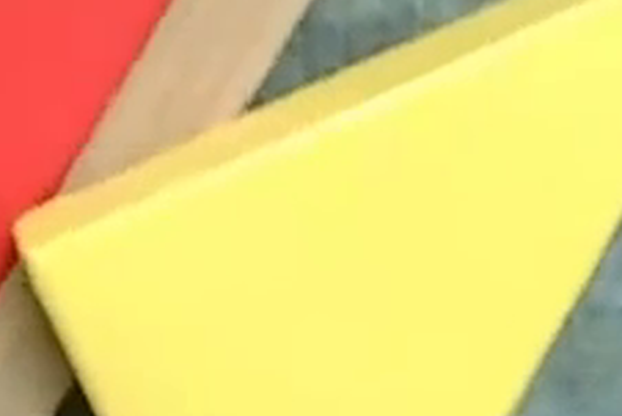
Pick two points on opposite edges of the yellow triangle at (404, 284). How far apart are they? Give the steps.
Actual size ≈ 3.8 cm
Edge pixels: (172, 152), (538, 361)
Apparent size = sqrt((538 - 172)^2 + (361 - 152)^2) = 421 px
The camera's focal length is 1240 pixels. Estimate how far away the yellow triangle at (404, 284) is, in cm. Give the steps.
Distance = focal length * actual size / apparent size = 1240 * 3.8 / 421 = 11.2 cm
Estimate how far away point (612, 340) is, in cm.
12.2
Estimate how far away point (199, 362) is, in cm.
10.4
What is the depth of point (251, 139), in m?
0.102
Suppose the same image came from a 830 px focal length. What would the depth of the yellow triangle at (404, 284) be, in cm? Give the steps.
Distance = focal length * actual size / apparent size = 830 * 3.8 / 421 = 7.5 cm
